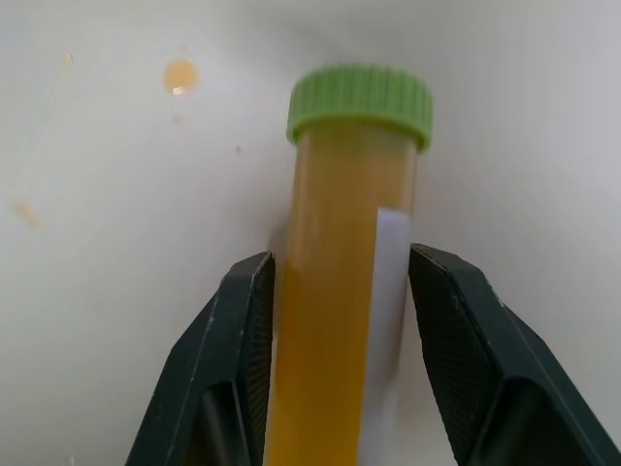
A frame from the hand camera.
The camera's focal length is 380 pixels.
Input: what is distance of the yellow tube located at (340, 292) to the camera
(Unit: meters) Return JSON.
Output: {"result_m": 0.081}
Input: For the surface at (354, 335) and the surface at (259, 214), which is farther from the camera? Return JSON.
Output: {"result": "surface at (259, 214)"}
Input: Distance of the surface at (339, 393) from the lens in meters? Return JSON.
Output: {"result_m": 0.080}
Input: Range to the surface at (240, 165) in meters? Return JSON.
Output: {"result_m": 0.109}
